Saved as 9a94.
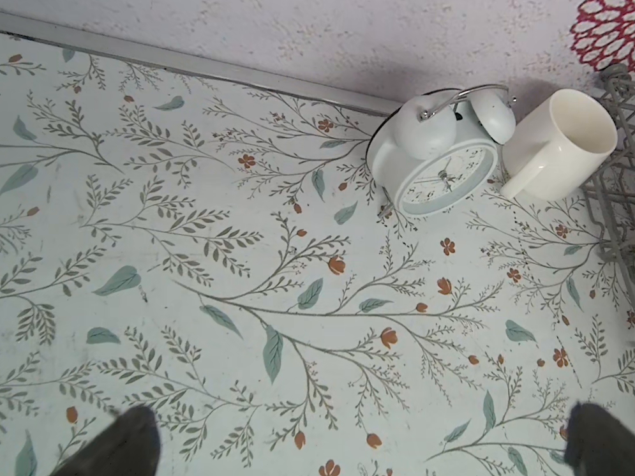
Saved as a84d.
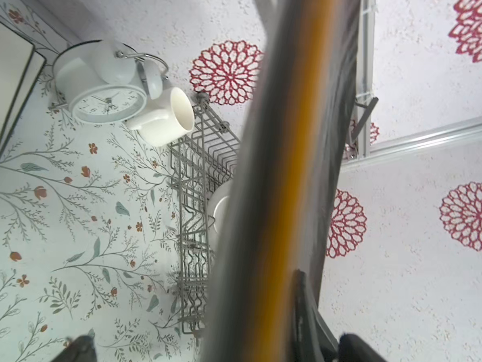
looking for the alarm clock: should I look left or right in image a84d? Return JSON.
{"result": "left"}
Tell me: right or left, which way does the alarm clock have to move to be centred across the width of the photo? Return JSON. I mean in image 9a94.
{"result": "left"}
